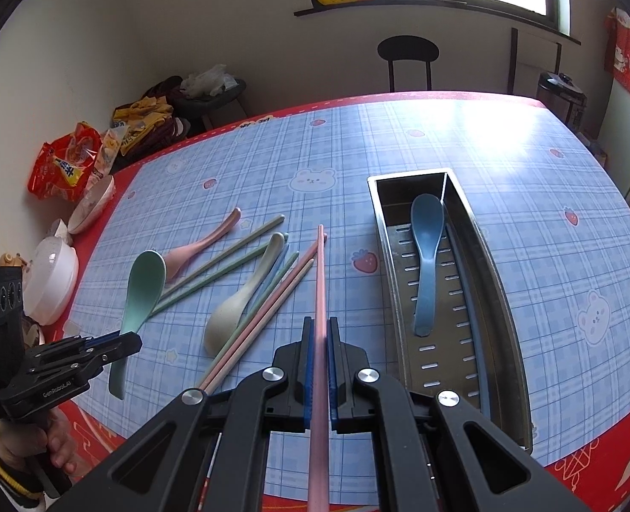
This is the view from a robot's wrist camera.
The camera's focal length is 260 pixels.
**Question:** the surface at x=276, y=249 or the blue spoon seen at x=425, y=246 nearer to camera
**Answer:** The blue spoon seen at x=425, y=246.

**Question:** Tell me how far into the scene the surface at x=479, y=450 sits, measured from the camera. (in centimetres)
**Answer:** 4.7 centimetres.

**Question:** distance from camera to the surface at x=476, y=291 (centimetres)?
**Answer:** 21.0 centimetres.

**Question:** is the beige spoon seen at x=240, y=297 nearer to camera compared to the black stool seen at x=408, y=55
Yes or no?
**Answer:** Yes.

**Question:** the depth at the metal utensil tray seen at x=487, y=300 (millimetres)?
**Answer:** 190 millimetres.

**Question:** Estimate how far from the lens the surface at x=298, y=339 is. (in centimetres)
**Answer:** 23.3 centimetres.

